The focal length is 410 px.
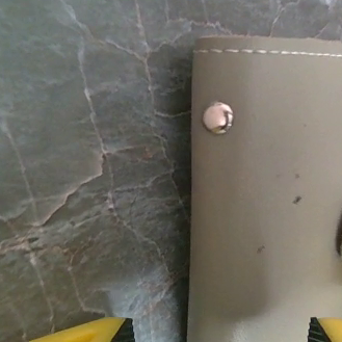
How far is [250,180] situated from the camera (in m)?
0.09

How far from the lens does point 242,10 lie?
10.3cm

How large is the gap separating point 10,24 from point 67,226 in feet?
0.13

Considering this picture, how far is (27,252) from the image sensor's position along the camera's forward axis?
0.267ft

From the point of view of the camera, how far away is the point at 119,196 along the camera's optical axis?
3.57 inches

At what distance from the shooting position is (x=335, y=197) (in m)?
0.11

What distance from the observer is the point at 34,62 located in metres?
0.08

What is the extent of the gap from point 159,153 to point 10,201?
0.03 metres

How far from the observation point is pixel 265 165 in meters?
0.09

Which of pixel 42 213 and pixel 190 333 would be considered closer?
pixel 42 213

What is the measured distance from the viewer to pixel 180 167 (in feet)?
0.33

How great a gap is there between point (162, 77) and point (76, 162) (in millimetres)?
27

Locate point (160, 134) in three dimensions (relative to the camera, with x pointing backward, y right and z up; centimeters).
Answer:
(-9.5, -0.2, 0.8)

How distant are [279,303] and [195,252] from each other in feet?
0.09

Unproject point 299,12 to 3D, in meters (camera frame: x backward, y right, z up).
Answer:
(-0.115, 0.037, 0.046)

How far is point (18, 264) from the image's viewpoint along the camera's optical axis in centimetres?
8.1

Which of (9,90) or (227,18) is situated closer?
(9,90)

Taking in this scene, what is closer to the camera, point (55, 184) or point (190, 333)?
point (55, 184)

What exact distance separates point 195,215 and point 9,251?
0.04 m

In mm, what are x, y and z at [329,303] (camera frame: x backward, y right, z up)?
(-121, 49, -41)
